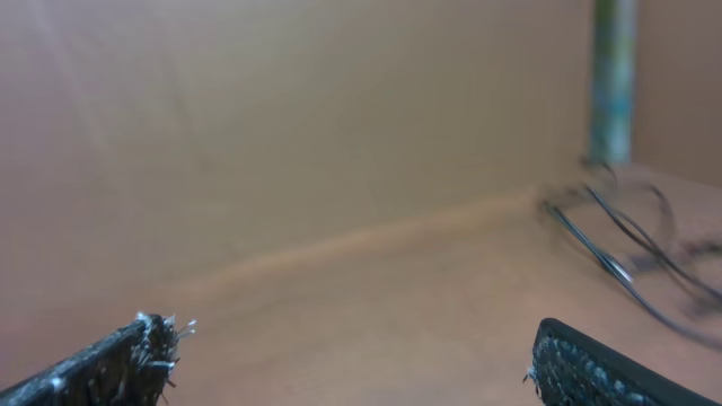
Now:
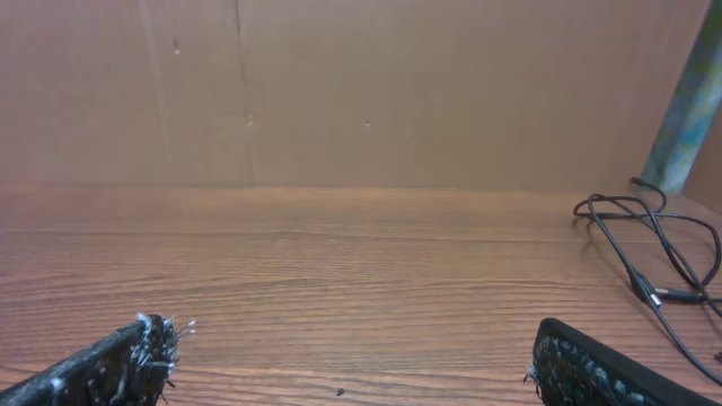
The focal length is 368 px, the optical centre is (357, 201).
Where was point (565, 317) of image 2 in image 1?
[550, 313]
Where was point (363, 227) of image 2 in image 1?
[349, 273]
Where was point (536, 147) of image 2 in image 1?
[488, 155]
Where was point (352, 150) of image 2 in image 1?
[322, 201]
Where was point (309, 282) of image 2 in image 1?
[310, 343]
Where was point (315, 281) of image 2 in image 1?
[315, 341]
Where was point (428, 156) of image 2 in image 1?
[393, 188]
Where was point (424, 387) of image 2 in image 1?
out of view
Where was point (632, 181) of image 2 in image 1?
[580, 160]
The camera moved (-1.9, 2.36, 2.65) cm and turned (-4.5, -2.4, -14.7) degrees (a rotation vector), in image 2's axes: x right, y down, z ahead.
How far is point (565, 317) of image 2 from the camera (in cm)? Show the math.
Same point in image 1: (550, 313)
Lens distortion: small
Corrected for the turn = (550, 313) rotated by (4.5, 2.4, 14.7) degrees = (533, 331)
Parallax in x = 533 - 565 = -32 px
Pixels from centre = 533 - 357 = 176 px
Depth = (focal length * move right - pixels from centre * move ahead) / parallax = (368 * (-1.9) - 176 * 2.65) / (-32) = (-699.2 - 466.4) / (-32) = -1165.6 / (-32) = 36.4 cm
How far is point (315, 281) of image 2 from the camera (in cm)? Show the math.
Same point in image 1: (315, 341)
Lens distortion: small
Corrected for the turn = (315, 341) rotated by (4.5, 2.4, 14.7) degrees = (302, 296)
Parallax in y = 296 - 281 = 15 px
Pixels from centre = 296 - 201 = 95 px
Depth = (focal length * move down - pixels from centre * move ahead) / parallax = (368 * 2.36 - 95 * 2.65) / 15 = (868.48 - 251.75) / 15 = 616.73 / 15 = 41.1 cm
